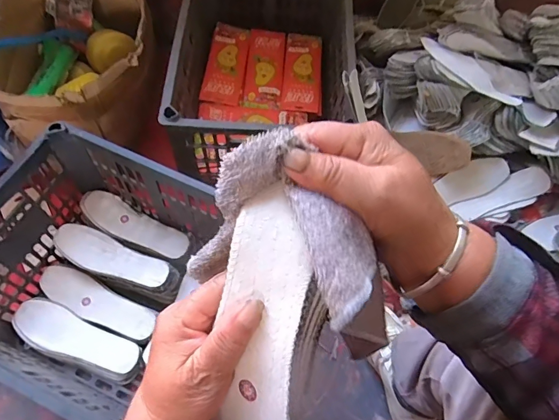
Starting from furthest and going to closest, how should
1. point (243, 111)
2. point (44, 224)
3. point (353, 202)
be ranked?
point (243, 111) > point (44, 224) > point (353, 202)

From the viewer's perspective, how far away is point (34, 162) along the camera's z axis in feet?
2.131

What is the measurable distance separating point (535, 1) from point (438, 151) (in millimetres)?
853

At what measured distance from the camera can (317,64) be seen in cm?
104.1

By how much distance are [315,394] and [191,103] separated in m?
0.625

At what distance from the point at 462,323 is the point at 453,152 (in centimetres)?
54.6

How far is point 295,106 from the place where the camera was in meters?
0.965

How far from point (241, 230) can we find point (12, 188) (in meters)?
0.557

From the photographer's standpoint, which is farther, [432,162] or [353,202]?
[432,162]

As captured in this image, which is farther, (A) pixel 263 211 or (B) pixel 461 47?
(B) pixel 461 47

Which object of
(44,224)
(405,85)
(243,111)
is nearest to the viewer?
(44,224)

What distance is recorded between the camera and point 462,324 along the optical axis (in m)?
0.263

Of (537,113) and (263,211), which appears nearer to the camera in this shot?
(263,211)

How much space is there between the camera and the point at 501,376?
27.2 centimetres

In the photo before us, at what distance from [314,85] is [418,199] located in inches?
32.61

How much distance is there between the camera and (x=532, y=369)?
0.847 ft

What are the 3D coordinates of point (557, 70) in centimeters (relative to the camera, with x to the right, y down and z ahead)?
(50.8, -25.5, 75.2)

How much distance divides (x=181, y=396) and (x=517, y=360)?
0.687 ft

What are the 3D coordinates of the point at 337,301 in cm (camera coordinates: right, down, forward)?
(3.0, 4.6, 20.9)

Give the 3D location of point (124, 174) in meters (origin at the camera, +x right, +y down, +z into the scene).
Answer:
(-0.267, -0.061, 0.709)

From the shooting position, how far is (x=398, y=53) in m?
0.830

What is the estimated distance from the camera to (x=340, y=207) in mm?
227

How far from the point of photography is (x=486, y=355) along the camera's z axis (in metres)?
0.268
